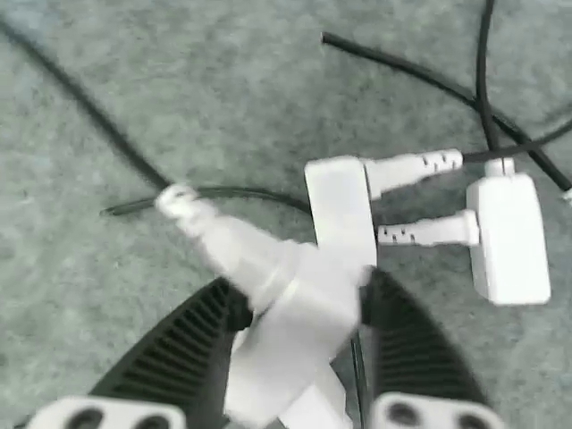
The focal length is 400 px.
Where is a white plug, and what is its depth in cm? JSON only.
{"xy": [509, 263], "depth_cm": 14.8}
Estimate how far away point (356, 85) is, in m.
0.174
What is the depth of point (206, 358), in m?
0.091
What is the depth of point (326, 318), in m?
0.115
